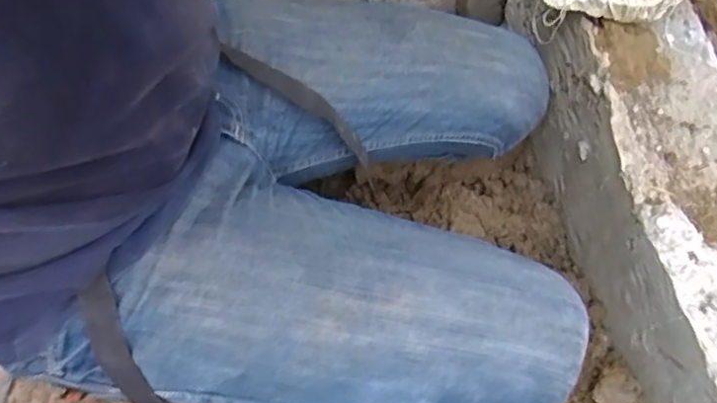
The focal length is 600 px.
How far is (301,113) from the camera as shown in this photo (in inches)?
21.06

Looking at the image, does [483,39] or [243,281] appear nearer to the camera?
[243,281]

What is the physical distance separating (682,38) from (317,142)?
0.352 metres

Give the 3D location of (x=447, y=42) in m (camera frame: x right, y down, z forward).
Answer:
(0.087, -0.153, 0.570)

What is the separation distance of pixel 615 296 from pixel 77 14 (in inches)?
19.60

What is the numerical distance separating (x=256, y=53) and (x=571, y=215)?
14.25 inches

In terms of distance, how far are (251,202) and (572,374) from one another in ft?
0.890

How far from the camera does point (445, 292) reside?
428mm

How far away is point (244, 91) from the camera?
515 mm

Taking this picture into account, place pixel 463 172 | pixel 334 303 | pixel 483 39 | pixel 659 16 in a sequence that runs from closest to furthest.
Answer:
1. pixel 334 303
2. pixel 659 16
3. pixel 483 39
4. pixel 463 172

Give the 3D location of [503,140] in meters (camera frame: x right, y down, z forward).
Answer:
(0.148, -0.062, 0.603)

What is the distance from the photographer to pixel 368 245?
447 millimetres

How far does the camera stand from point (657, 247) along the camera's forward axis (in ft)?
1.519

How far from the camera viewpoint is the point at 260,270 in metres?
0.427

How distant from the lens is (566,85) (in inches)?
23.26

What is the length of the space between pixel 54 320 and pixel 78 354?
3.0cm

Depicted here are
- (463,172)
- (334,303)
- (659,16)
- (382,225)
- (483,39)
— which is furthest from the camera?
(463,172)

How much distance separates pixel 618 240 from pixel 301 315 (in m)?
0.297

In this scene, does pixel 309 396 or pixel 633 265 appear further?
pixel 633 265

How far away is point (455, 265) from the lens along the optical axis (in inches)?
17.66

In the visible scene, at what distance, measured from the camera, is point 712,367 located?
0.410 meters

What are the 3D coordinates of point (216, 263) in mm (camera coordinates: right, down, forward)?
(-99, 43, 433)
